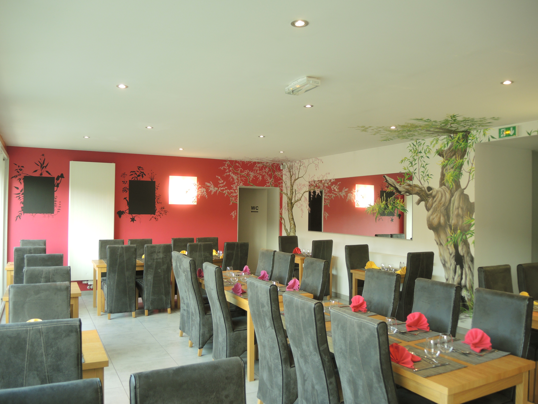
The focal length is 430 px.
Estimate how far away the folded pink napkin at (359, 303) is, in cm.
381.9
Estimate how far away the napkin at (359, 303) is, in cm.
381.9
